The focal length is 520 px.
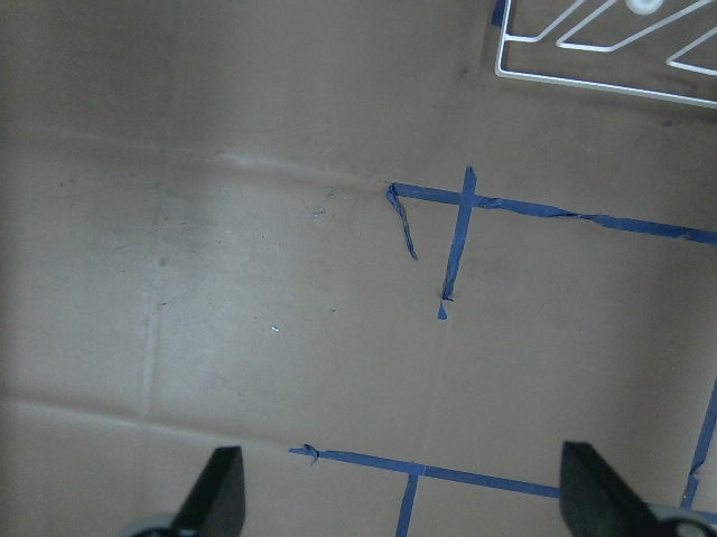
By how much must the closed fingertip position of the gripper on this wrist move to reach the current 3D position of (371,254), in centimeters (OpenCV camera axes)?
(-0.5, -6.9, 27.5)

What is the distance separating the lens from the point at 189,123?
42.5 centimetres

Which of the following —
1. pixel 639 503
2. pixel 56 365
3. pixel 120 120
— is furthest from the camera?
pixel 56 365

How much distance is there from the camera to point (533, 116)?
41.1cm

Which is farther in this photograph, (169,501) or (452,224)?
(169,501)

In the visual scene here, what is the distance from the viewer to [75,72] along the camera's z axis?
0.422m

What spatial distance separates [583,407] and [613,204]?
0.576 feet

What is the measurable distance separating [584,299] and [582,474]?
0.328 m

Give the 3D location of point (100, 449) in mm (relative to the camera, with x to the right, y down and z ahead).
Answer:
(-244, 170, 476)

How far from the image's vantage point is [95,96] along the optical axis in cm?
42.5

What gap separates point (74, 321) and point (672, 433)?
531mm

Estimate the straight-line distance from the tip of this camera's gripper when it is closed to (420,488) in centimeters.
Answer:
33.9

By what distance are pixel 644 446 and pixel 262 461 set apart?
33.7cm

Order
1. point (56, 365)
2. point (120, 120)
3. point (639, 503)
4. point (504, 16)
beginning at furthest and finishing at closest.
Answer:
point (56, 365) → point (120, 120) → point (504, 16) → point (639, 503)

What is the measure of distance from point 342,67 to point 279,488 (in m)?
0.372

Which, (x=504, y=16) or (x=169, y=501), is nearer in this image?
(x=504, y=16)

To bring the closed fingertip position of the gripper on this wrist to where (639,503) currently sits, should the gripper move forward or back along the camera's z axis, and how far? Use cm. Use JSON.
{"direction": "back", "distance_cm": 4.8}

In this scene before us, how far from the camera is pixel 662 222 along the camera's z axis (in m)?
0.419

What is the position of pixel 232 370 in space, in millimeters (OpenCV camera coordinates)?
(-117, 93, 457)

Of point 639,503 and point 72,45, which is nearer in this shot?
point 639,503

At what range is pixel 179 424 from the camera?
467mm

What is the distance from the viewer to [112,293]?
451 millimetres

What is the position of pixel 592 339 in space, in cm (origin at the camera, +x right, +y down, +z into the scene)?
(19.2, 6.3, 43.7)

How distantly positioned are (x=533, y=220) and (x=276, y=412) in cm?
27.7

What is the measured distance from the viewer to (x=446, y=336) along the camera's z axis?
0.442 metres

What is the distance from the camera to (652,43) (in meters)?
0.397

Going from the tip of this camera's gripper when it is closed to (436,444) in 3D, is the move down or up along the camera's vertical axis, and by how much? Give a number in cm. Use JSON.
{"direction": "down", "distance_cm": 9.9}
